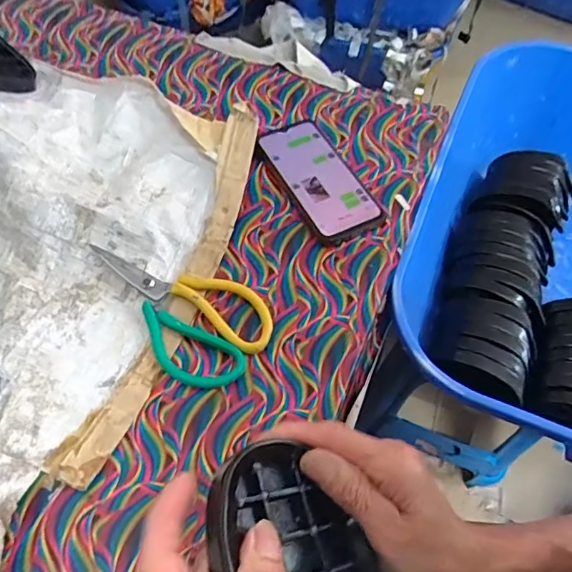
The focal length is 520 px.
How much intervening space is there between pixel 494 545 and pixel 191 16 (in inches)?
72.39

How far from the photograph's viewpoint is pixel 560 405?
0.591 m

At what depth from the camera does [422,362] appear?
521 millimetres

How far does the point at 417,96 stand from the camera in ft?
6.039

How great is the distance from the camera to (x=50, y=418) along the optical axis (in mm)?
422

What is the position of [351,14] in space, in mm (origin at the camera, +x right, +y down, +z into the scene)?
(196, -796, 1652)

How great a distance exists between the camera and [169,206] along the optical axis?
54.0cm

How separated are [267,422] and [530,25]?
90.97 inches

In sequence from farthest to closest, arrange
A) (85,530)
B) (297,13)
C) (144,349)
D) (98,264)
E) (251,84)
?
1. (297,13)
2. (251,84)
3. (98,264)
4. (144,349)
5. (85,530)

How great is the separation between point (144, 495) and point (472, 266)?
504mm

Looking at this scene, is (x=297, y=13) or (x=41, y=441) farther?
(x=297, y=13)

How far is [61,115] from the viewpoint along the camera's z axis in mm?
593

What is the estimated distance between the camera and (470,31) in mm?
1944

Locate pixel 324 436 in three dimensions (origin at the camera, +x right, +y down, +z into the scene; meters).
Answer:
(0.022, 0.085, 0.283)

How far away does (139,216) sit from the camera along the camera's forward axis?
1.702 feet

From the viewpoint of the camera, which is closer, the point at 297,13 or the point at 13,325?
the point at 13,325

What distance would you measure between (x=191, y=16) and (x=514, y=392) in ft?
5.320

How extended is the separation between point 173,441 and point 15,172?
12.07 inches

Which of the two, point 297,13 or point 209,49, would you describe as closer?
point 209,49

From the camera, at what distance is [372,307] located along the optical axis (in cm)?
48.7

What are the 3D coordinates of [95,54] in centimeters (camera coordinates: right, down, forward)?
(-23.6, -28.2, 68.9)

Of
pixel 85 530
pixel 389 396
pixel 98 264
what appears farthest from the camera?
pixel 389 396

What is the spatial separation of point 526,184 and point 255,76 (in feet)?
1.350
